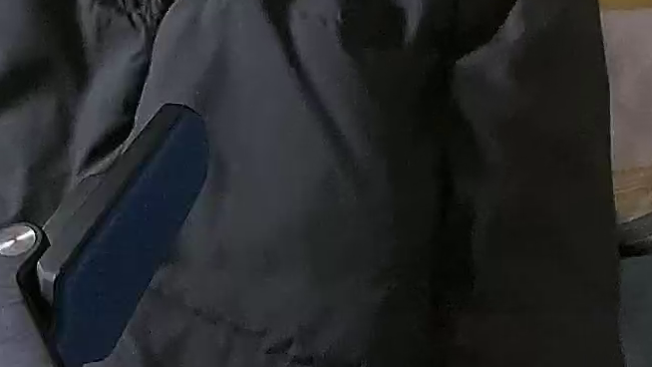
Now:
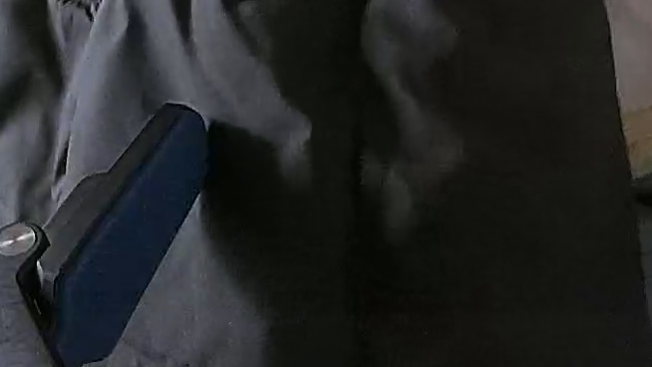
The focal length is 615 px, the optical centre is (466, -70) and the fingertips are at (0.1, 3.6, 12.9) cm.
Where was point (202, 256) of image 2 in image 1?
[303, 249]
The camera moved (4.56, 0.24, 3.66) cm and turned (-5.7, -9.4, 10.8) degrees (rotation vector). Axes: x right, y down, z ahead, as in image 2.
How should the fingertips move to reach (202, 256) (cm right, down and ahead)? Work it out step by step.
Match in image 1: (303, 249)
Lens distortion: too large to triangulate
Estimated depth ≈ 9.5 cm
Right of the camera ≈ -4.9 cm
Down from the camera ≈ 6.1 cm
Offset = (right, down, depth) - fingertips = (-4.9, 6.1, 9.5) - (0.1, 3.6, 12.9) = (-5.0, 2.5, -3.4) cm
Is that point where the fingertips would close? no
